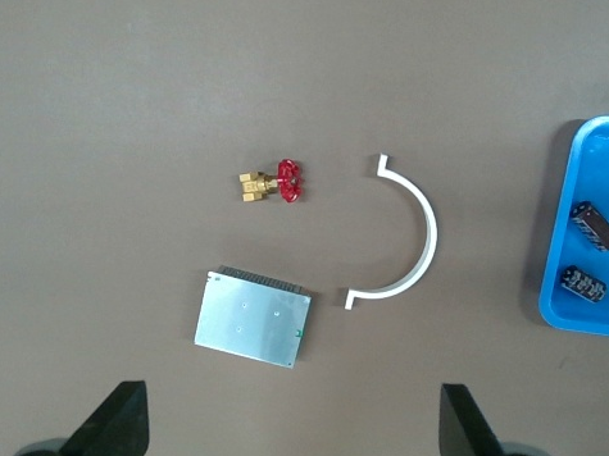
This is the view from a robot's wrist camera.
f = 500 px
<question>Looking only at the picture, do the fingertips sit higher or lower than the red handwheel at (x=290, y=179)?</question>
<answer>Lower.</answer>
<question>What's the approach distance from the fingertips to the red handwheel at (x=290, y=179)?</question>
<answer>42.9 cm.</answer>
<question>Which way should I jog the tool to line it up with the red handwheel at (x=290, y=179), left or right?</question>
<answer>Left.</answer>
